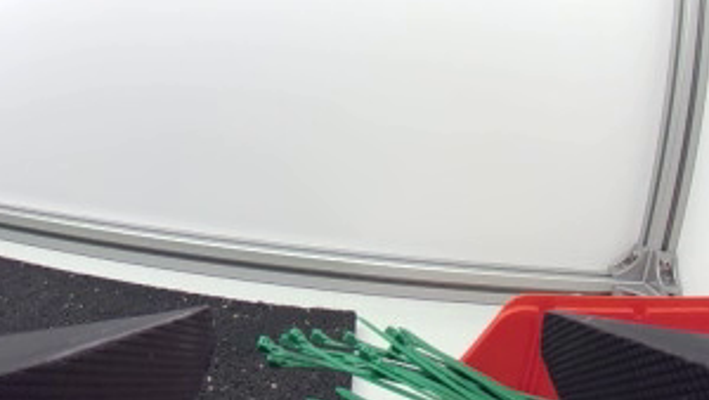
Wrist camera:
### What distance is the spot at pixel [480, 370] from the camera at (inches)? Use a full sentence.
The spot at pixel [480, 370] sits 12.6 inches from the camera.

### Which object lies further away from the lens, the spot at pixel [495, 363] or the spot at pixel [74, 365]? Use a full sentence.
Depth comparison of the spot at pixel [495, 363] and the spot at pixel [74, 365]: the farther is the spot at pixel [495, 363].

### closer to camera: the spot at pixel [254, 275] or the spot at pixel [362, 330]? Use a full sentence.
Of the spot at pixel [362, 330] and the spot at pixel [254, 275], the one nearer the lens is the spot at pixel [362, 330].

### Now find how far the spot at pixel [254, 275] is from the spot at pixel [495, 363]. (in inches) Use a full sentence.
Between the spot at pixel [495, 363] and the spot at pixel [254, 275], the distance is 14.1 inches.

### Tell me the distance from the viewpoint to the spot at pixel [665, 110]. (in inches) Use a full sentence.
The depth of the spot at pixel [665, 110] is 22.9 inches.

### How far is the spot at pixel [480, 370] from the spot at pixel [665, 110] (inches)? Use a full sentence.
A straight line from the spot at pixel [480, 370] to the spot at pixel [665, 110] would be 18.1 inches long.

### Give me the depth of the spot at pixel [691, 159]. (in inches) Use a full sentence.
The depth of the spot at pixel [691, 159] is 22.1 inches.

